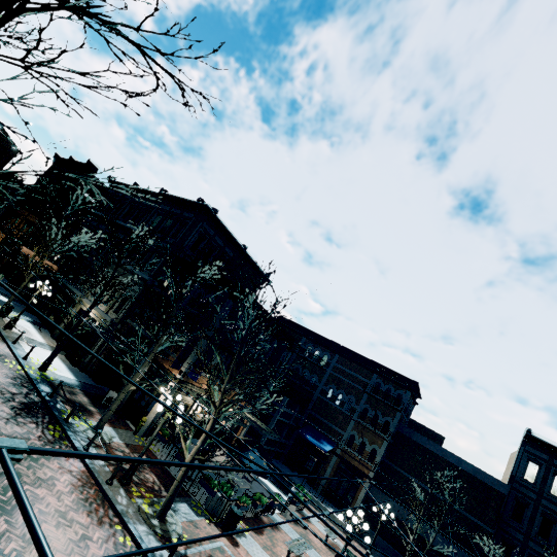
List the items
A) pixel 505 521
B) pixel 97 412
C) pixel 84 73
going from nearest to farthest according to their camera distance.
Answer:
pixel 84 73 < pixel 97 412 < pixel 505 521

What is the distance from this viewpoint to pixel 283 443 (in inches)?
1189

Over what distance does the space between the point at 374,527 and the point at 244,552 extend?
62.3 feet

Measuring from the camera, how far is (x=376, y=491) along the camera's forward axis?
92.9ft

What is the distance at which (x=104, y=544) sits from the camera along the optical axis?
951 centimetres

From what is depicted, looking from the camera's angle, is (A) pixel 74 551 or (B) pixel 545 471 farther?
(B) pixel 545 471

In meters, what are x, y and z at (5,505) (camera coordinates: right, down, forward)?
(-7.19, 5.97, 8.59)

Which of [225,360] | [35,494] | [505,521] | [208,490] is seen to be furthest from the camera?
[505,521]

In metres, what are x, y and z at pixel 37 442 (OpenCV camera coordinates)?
(-8.80, 5.98, 11.88)

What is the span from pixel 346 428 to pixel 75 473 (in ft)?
75.6

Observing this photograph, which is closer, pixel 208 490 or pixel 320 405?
pixel 208 490

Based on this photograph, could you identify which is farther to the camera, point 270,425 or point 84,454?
point 270,425

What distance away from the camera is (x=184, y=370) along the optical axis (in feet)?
60.8

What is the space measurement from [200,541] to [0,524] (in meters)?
9.19

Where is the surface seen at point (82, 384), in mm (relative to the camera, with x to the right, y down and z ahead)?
(-11710, 6354, 19458)

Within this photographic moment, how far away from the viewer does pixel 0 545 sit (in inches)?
296

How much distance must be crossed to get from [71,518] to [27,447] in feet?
38.2

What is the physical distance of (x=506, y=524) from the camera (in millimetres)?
25539

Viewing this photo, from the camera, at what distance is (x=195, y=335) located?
18469 millimetres

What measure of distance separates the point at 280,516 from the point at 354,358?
15.7 m

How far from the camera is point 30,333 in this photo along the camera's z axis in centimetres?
2228

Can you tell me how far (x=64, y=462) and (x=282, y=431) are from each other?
20.4 m

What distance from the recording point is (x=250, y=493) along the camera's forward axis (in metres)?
20.0
